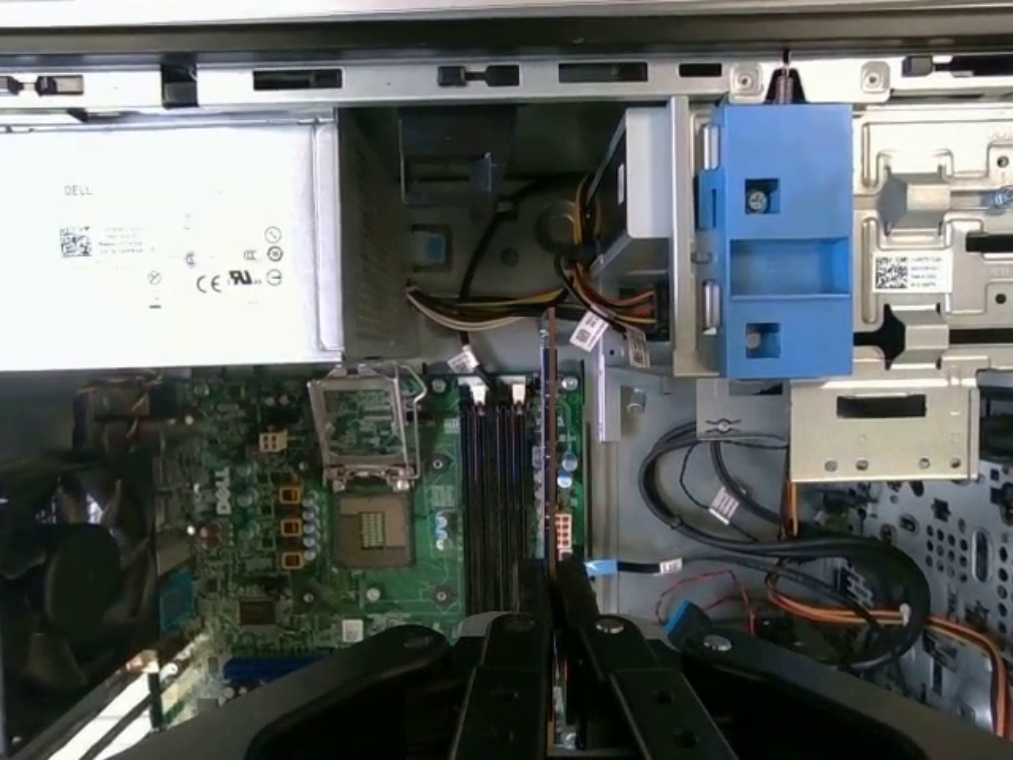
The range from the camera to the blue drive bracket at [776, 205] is 0.19 m.
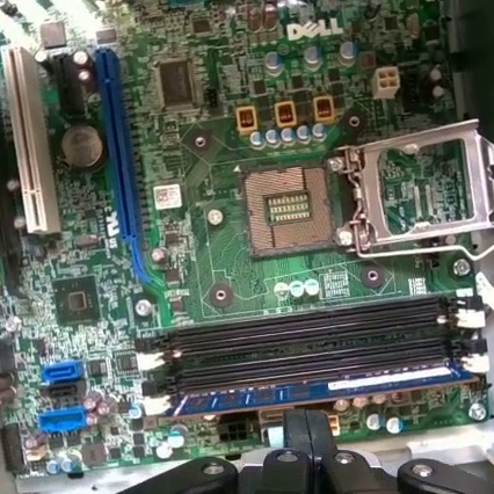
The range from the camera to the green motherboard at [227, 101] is 0.22 m.
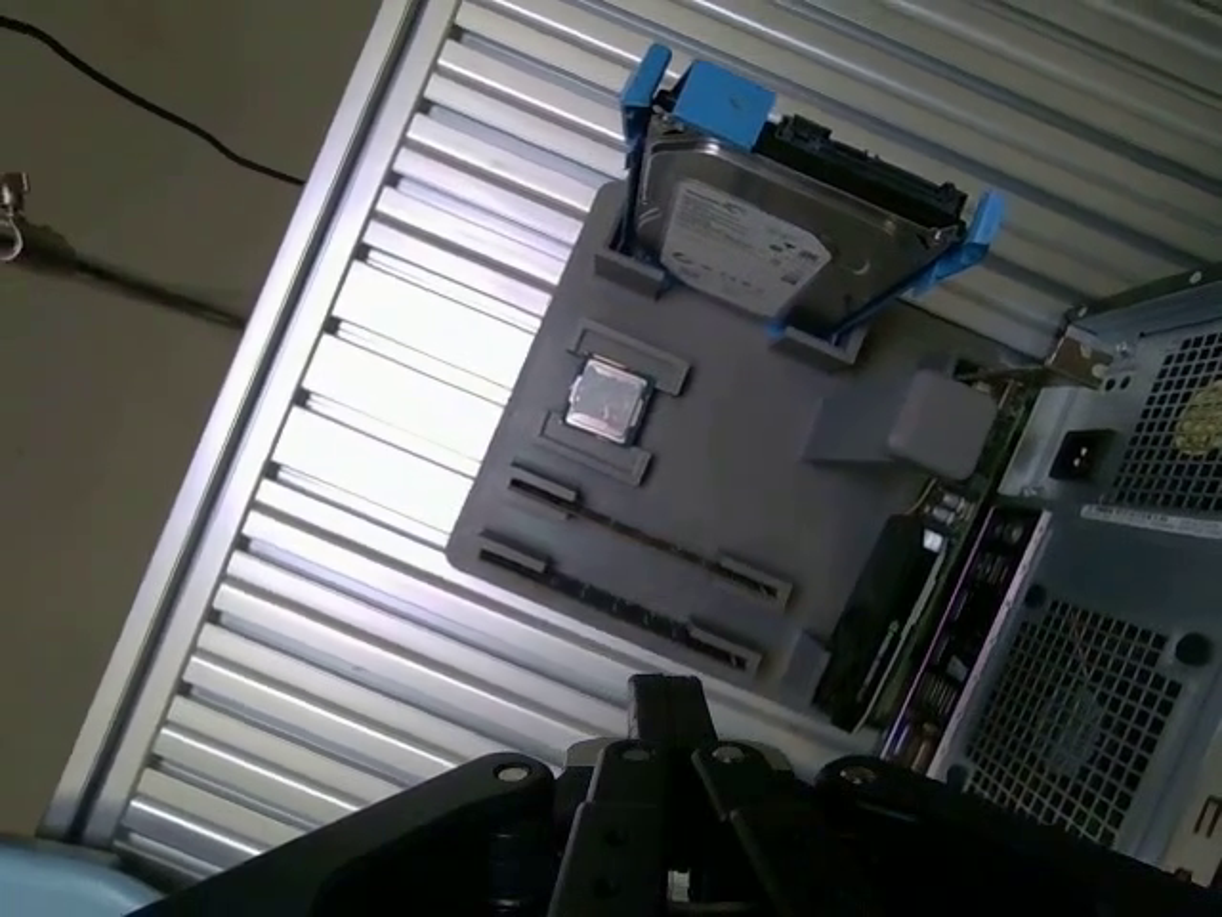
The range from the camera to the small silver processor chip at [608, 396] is 0.36 m.
